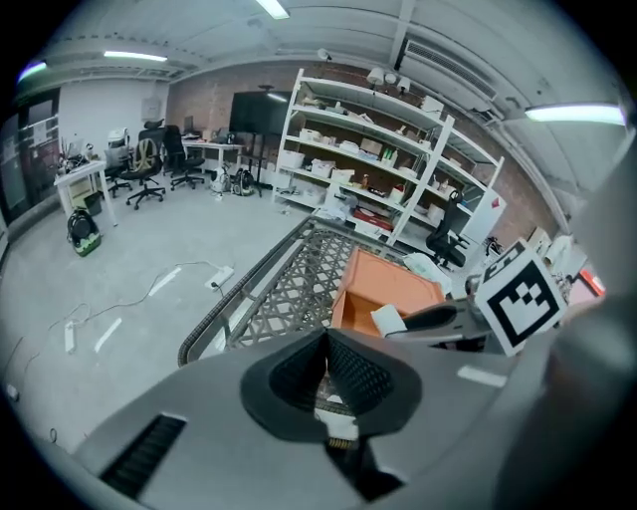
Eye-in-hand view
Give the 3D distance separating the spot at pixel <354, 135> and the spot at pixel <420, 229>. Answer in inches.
72.0 in
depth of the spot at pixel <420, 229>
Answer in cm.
226.3 cm
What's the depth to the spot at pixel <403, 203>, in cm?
185.4 cm
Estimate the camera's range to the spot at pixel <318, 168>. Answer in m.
1.729 m
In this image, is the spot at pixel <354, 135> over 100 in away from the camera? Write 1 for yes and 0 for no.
0
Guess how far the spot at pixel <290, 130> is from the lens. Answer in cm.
186.0 cm
